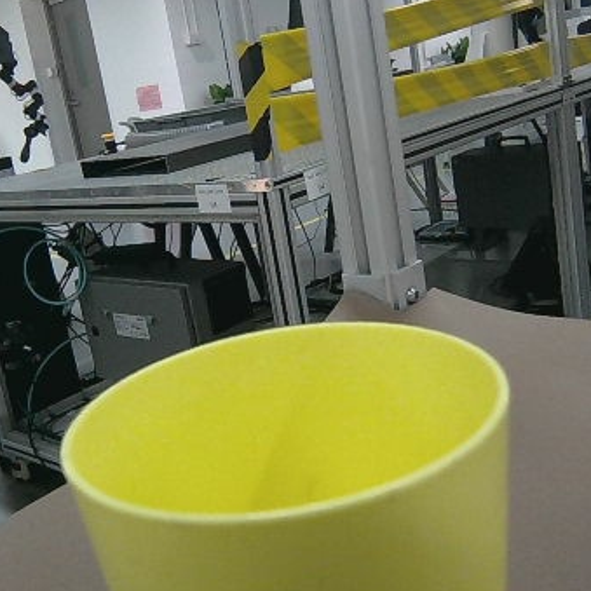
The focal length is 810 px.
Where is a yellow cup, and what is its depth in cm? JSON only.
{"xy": [292, 489], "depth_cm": 17.6}
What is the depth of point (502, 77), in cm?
195.8
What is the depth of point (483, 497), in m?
0.122
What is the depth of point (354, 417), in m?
0.173
